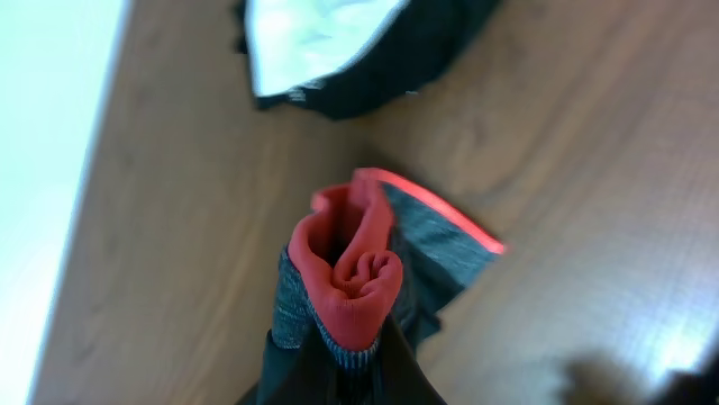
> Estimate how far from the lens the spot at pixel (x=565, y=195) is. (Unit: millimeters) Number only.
284
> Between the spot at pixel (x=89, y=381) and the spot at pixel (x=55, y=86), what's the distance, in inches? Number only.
17.7
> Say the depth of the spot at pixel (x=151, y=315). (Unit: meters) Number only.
0.503
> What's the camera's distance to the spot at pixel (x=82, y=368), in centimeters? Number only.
57.8
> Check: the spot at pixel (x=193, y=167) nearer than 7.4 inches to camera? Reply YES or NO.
NO
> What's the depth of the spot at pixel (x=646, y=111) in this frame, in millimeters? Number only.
260
